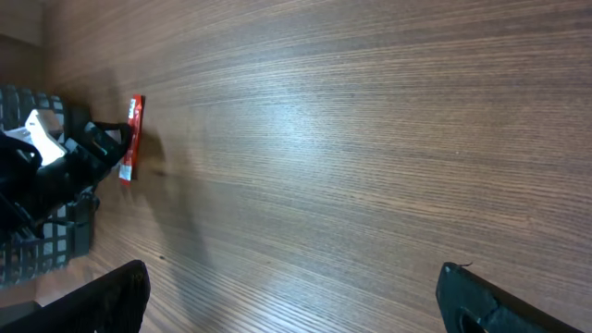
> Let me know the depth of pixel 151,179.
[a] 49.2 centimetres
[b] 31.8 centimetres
a
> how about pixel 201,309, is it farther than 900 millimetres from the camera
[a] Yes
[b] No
b
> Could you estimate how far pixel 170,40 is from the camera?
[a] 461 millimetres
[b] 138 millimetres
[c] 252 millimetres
a
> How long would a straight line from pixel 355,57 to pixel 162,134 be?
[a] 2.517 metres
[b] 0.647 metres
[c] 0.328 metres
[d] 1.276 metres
c
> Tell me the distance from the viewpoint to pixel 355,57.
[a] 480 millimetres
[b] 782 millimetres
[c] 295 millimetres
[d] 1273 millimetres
c
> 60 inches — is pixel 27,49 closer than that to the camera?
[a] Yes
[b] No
a
